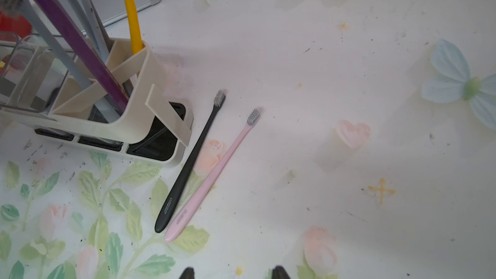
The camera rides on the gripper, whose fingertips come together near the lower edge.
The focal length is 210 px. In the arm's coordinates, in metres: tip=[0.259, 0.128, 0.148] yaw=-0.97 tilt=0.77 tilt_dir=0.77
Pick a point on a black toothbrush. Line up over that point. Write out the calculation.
Black toothbrush: at (168, 206)
Going straight down, the gripper lands at: (255, 245)
Error right in the picture ≈ -0.102 m
Error up in the picture ≈ 0.038 m
Picture right, in the arm's axes = (cos(yaw), sin(yaw)) = (cos(-0.97), sin(-0.97)) = (0.565, -0.825)
Picture up, in the arm's axes = (-sin(yaw), cos(yaw)) = (0.825, 0.565)
Move = error right × picture right + error up × picture up = -0.102 × (0.565, -0.825) + 0.038 × (0.825, 0.565) = (-0.026, 0.106) m
Goal = tip + move = (0.259, 0.128) + (-0.026, 0.106) = (0.233, 0.234) m
Distance to move = √((-0.026)² + 0.106²) = 0.109 m
Already lined up (within 0.02 m)? 0.109 ≥ 0.02, so no
